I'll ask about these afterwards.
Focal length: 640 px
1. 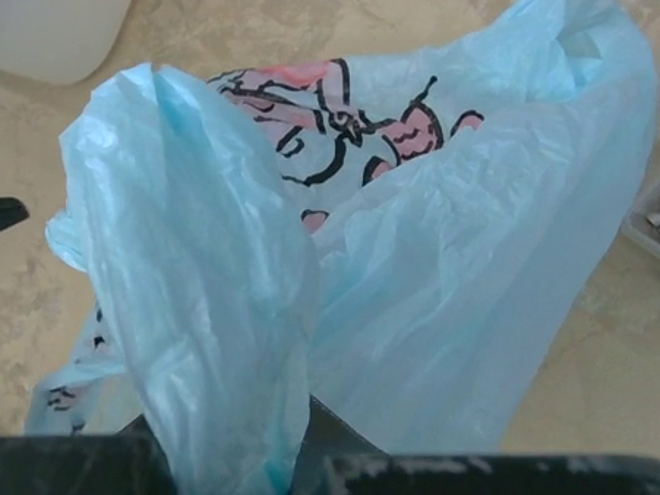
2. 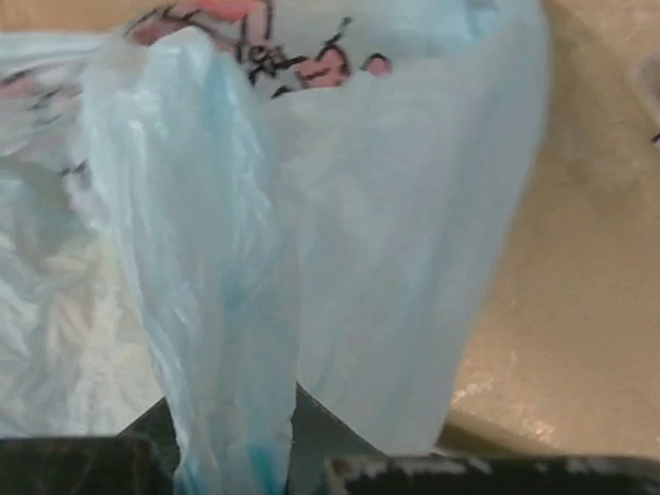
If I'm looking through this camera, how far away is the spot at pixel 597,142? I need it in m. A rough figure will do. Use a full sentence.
Looking through the camera, the spot at pixel 597,142 is about 0.31 m away.
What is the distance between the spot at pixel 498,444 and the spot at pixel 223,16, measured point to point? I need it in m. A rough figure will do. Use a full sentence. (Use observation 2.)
The direct distance between the spot at pixel 498,444 and the spot at pixel 223,16 works out to 0.27 m.
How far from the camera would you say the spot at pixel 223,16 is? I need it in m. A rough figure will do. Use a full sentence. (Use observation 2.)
The camera sees the spot at pixel 223,16 at a depth of 0.35 m.
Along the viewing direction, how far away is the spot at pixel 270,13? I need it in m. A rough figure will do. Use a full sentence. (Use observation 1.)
The camera sees the spot at pixel 270,13 at a depth of 0.47 m.
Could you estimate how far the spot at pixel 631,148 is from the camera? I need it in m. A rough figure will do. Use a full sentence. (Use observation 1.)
Along the camera's viewing axis, the spot at pixel 631,148 is 0.24 m out.
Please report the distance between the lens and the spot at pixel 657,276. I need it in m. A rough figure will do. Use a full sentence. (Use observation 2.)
The spot at pixel 657,276 appears at a camera distance of 0.30 m.
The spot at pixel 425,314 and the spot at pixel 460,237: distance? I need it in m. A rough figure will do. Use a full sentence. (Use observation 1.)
Measured in 3D, the distance from the spot at pixel 425,314 to the spot at pixel 460,237 is 0.03 m.
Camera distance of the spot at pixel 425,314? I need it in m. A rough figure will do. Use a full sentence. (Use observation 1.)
Measured from the camera, the spot at pixel 425,314 is 0.19 m away.
